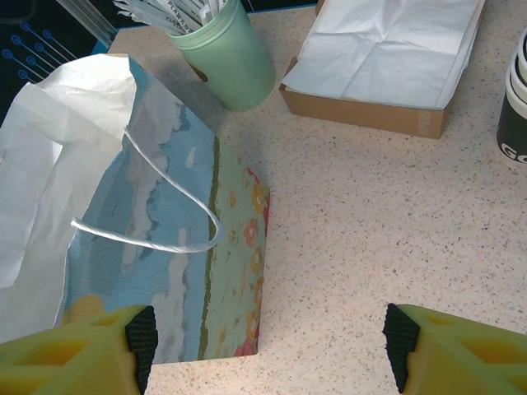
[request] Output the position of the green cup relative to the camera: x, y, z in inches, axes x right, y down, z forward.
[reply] (-2.1, -7.7, 16.5)
